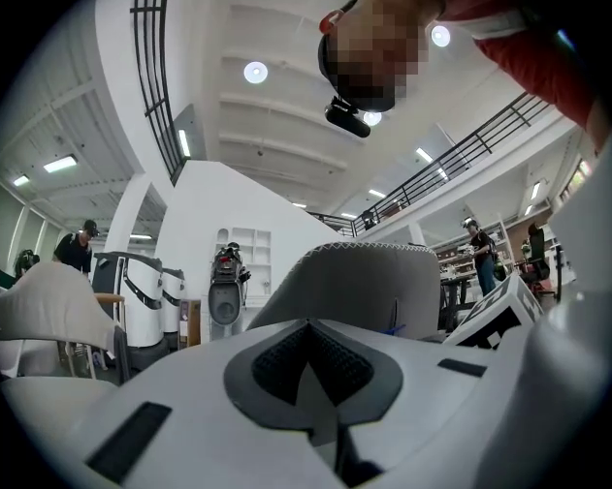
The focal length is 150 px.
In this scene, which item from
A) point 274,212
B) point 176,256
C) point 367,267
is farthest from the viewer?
point 274,212

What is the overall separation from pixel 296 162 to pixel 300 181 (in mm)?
1135

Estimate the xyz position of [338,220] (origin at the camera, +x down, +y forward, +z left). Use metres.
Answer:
(-1.021, 6.027, -1.385)

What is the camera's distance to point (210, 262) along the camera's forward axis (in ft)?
6.852

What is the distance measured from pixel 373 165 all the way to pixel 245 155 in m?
5.269

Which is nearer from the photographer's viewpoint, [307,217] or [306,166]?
[307,217]

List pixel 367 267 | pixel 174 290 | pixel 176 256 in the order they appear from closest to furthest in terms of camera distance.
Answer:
pixel 367 267 → pixel 174 290 → pixel 176 256

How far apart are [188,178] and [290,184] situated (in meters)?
5.007

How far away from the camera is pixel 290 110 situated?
3778mm

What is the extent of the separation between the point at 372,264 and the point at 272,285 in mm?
2405

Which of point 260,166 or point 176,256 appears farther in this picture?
point 260,166

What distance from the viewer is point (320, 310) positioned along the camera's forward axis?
6.10 inches

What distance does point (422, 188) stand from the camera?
142.81 inches

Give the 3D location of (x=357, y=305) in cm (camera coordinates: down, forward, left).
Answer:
(7.5, 16.6, -6.3)

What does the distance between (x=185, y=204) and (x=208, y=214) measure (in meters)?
0.546

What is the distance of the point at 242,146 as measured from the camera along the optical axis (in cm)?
476.9

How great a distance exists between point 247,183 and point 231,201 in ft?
2.078

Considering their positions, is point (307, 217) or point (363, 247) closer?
point (363, 247)

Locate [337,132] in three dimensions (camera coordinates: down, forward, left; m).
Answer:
(-4.157, 4.574, -1.146)

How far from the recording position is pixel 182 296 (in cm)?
167.8

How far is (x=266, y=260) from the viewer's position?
2.487m

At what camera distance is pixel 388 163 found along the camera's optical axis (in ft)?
16.552

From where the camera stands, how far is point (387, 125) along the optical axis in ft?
12.361
